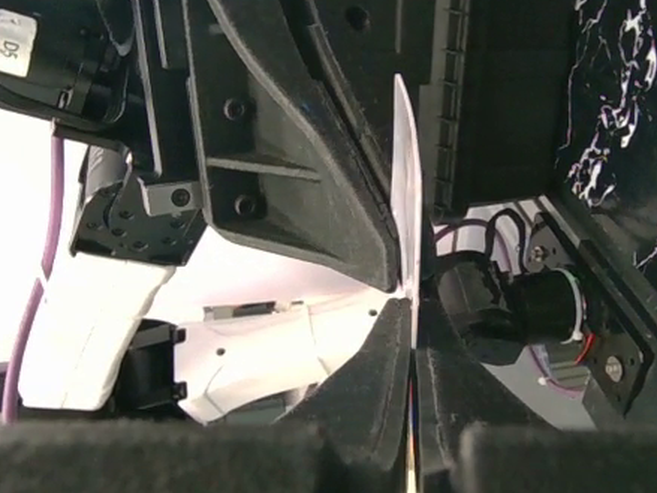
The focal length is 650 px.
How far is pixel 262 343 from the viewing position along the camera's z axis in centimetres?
49.9

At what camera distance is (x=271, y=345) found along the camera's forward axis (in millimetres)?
499

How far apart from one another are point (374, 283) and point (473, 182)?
0.423 metres

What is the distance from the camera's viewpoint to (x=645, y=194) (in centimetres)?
43.1

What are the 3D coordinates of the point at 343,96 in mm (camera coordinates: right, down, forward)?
(4, -39, 167)

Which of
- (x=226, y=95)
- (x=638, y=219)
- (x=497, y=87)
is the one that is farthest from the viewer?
(x=497, y=87)

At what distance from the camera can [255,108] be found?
0.652ft

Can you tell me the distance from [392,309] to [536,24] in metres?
0.444

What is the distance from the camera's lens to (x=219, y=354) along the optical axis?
501 mm

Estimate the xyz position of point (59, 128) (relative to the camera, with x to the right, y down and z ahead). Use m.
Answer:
(-0.111, -0.050, 0.288)

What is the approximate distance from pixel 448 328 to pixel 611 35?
423 millimetres

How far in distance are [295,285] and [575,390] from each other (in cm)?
39.4

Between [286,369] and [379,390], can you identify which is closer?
[379,390]

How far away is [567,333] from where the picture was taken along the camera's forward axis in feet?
1.716

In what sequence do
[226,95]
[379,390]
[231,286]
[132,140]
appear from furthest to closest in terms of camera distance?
1. [231,286]
2. [132,140]
3. [226,95]
4. [379,390]

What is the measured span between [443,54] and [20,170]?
0.461 meters

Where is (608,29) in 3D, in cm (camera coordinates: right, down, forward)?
(20.9, -16.3, 45.6)

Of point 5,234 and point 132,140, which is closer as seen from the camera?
point 132,140

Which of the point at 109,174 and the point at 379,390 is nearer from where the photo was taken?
the point at 379,390

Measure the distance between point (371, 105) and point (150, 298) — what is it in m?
0.255

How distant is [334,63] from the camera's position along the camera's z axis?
0.172 m

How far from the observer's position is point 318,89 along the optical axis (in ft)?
0.558

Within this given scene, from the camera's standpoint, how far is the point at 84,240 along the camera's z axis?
0.337 meters
